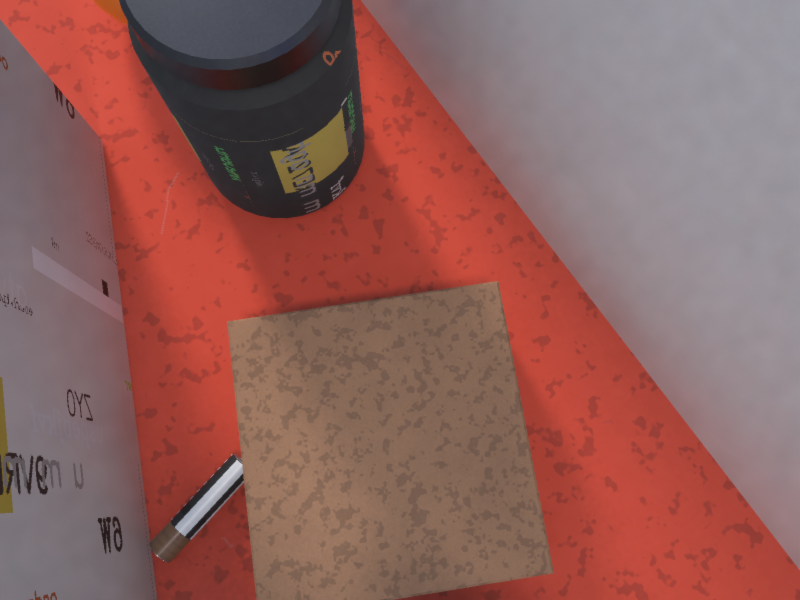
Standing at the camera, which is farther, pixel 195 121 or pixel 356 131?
pixel 356 131

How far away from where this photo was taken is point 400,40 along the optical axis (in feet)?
1.104

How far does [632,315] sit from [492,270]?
0.059 metres

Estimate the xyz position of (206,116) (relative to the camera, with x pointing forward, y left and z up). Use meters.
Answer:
(0.237, 0.058, 0.055)

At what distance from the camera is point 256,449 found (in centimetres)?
26.8

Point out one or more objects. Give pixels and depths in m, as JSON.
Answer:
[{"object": "battery", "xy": [199, 510], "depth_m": 0.289}]

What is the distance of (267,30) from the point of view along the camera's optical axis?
0.700 feet

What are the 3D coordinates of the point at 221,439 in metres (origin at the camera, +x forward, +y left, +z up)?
(0.306, 0.069, -0.054)

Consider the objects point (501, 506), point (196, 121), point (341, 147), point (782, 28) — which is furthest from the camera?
point (341, 147)

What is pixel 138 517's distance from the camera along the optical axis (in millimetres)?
288

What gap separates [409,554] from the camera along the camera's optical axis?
0.260 meters

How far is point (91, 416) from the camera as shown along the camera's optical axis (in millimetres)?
261

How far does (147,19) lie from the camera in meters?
0.214

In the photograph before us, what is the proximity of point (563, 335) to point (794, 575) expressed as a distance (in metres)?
0.122

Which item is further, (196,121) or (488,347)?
(488,347)

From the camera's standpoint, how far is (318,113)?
25.0 cm

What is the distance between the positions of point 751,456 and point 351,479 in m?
0.138

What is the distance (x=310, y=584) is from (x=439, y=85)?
19.9 centimetres
